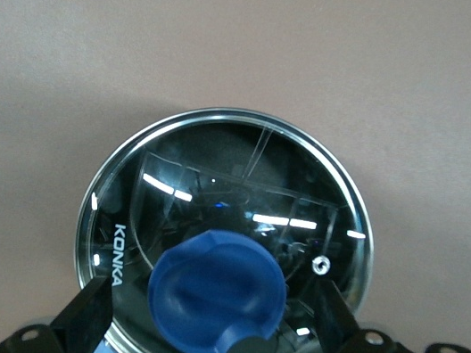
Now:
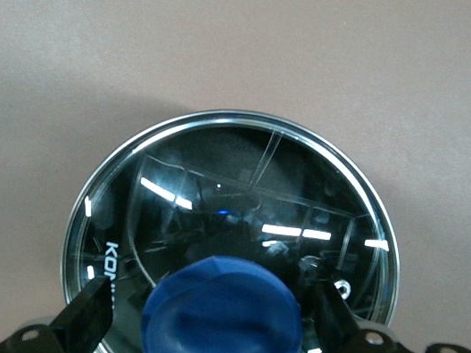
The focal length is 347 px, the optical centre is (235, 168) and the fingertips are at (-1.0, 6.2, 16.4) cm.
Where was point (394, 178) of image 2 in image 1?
[374, 171]
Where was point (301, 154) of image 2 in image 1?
[287, 148]
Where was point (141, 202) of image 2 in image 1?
[144, 195]
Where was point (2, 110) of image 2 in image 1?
[14, 111]
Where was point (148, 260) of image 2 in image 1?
[150, 248]
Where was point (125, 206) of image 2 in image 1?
[129, 198]
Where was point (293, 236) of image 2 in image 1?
[281, 225]
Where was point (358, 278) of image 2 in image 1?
[342, 262]
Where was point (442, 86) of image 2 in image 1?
[416, 87]
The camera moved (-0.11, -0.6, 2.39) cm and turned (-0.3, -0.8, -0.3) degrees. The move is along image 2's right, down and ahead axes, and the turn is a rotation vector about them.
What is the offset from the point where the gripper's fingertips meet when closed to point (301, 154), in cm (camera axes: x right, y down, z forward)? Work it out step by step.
In image 1: (287, 148)
Lens distortion: small
Without the rotation = (287, 148) rotated by (0.3, 0.8, 0.3) degrees = (292, 146)
Disparity in x = 292 − 301 = -9 px, too small to triangulate
Depth by eye ≈ 17.6 cm
Right of the camera = (x − centre x) × depth ÷ focal length = (301 − 235) × 17.6 ÷ 347 = 3.3 cm
Down from the camera = (y − centre y) × depth ÷ focal length = (154 − 168) × 17.6 ÷ 347 = -0.7 cm
From the fingertips = (right, down, depth) − fingertips = (3.3, -0.7, 17.6) − (-1.0, 6.2, 16.4) = (4.3, -6.9, 1.2) cm
Between the fingers? no
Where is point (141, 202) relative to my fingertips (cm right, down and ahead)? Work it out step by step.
In image 1: (144, 195)
Lens distortion: small, but the point shifts too little to triangulate reliably
Depth by eye ≈ 18.0 cm
Right of the camera = (x − centre x) × depth ÷ focal length = (141 − 235) × 18.0 ÷ 347 = -4.9 cm
Down from the camera = (y − centre y) × depth ÷ focal length = (202 − 168) × 18.0 ÷ 347 = 1.8 cm
From the fingertips = (right, down, depth) − fingertips = (-4.9, 1.8, 18.0) − (-1.0, 6.2, 16.4) = (-3.9, -4.4, 1.6) cm
Between the fingers? no
